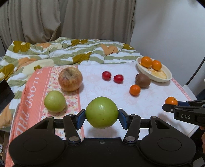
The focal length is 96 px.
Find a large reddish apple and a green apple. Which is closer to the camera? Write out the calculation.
Large reddish apple: at (70, 79), depth: about 24.0 cm
Green apple: at (102, 112), depth: about 12.7 cm
Compare the depths: 12.7 < 24.0
Closer: green apple
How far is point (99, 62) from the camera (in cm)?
71.4
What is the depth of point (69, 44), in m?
0.992
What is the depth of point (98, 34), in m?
1.316
